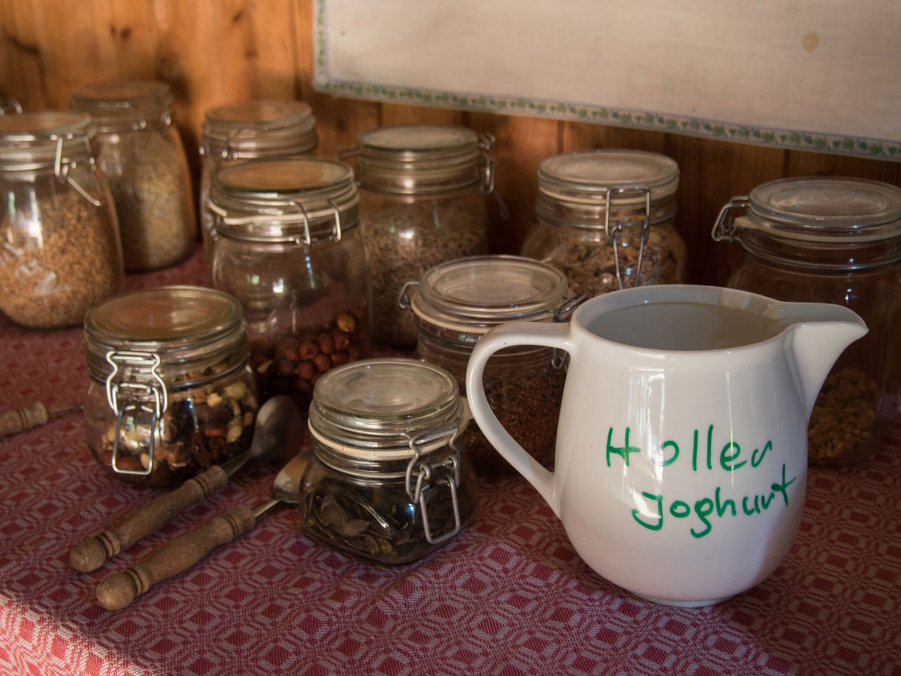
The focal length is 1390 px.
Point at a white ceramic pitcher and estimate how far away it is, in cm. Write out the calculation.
Location: (679, 431)
Endpoints: (587, 563), (769, 298)
Size in pixels = sqrt((769 - 587)^2 + (563 - 298)^2) = 321 px
Actual size: about 15.1 cm
Distance from the camera = focal length * actual size / size in pixels = 1390 * 15.1 / 321 = 65.4 cm
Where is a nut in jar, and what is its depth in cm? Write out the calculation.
Location: (167, 384)
Endpoints: (158, 485), (175, 287)
Size in pixels = sqrt((175 - 158)^2 + (485 - 287)^2) = 199 px
Actual size: about 11.2 cm
Distance from the camera = focal length * actual size / size in pixels = 1390 * 11.2 / 199 = 78.2 cm
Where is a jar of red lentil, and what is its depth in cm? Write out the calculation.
Location: (509, 369)
Endpoints: (468, 258), (540, 461)
Size in pixels = sqrt((540 - 468)^2 + (461 - 258)^2) = 215 px
Actual size: about 12.2 cm
Distance from the camera = focal length * actual size / size in pixels = 1390 * 12.2 / 215 = 78.9 cm
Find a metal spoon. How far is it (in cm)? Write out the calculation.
Location: (197, 488)
Endpoints: (73, 568), (301, 416)
Size in pixels = sqrt((301 - 73)^2 + (568 - 416)^2) = 274 px
Actual size: about 15.2 cm
Distance from the camera = focal length * actual size / size in pixels = 1390 * 15.2 / 274 = 77.1 cm
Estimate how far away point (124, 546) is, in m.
0.738
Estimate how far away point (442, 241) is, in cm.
92.2
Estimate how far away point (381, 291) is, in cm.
93.9
